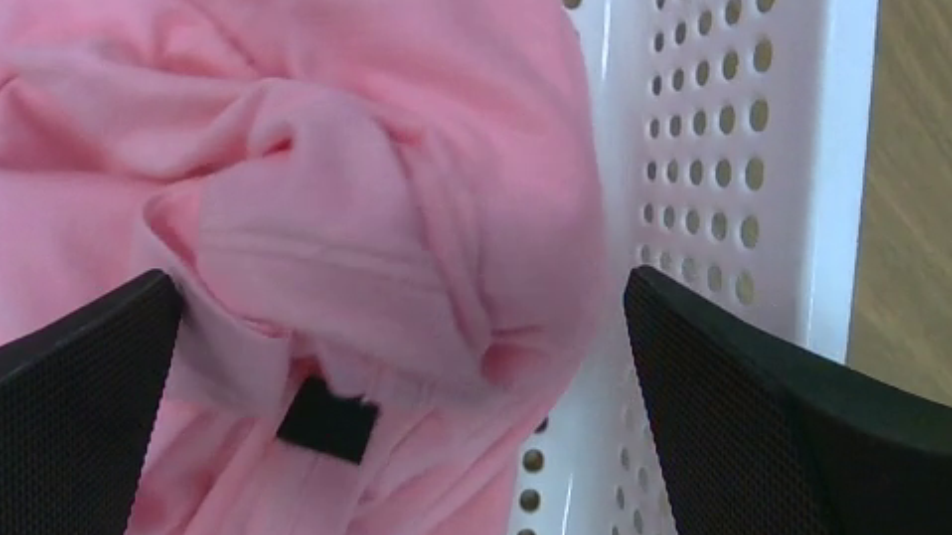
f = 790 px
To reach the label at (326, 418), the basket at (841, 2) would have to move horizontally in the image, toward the left.
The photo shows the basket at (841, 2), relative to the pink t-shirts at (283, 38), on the right.
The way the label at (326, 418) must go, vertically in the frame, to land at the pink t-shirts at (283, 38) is up.
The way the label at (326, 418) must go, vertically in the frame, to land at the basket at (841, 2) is up.
